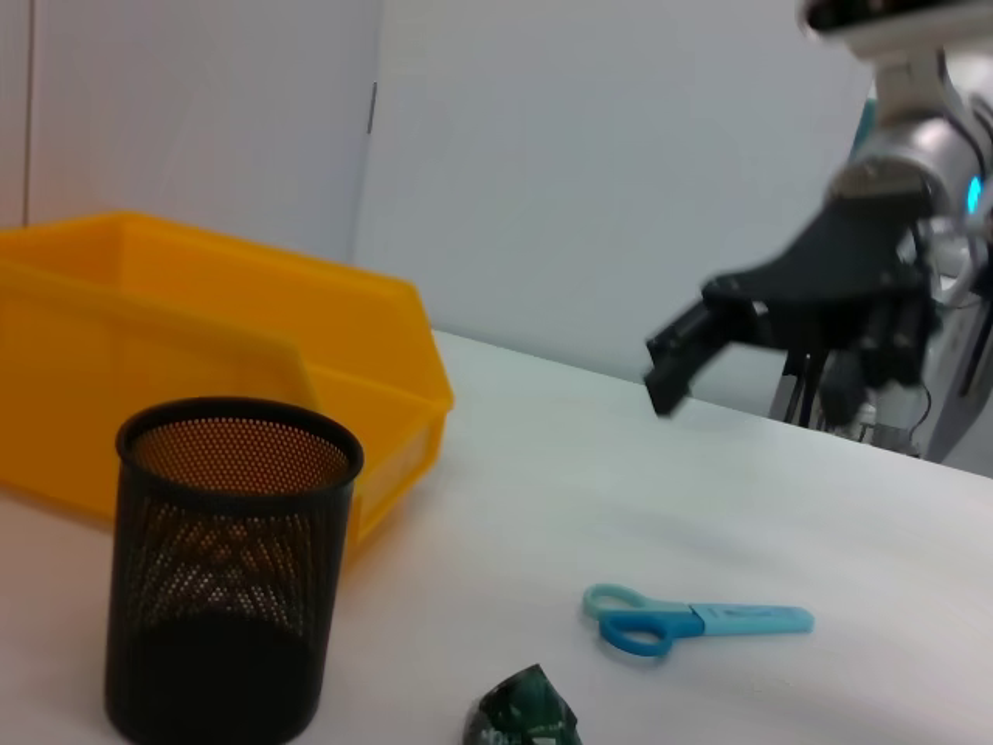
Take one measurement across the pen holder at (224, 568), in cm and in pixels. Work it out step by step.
Real span ~ 7.6 cm
Edges: (111, 567), (338, 578)
Span in the image = sqrt((338 - 111)**2 + (578 - 567)**2) = 227 px
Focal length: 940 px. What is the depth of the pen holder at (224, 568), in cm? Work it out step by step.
Depth = focal length * real span / span in the image = 940 * 7.6 / 227 = 31.5 cm
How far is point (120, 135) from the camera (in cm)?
54.1
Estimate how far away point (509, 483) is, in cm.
58.1
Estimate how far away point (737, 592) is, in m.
0.503
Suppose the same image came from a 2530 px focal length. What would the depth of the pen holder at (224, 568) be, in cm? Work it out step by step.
Depth = focal length * real span / span in the image = 2530 * 7.6 / 227 = 84.7 cm
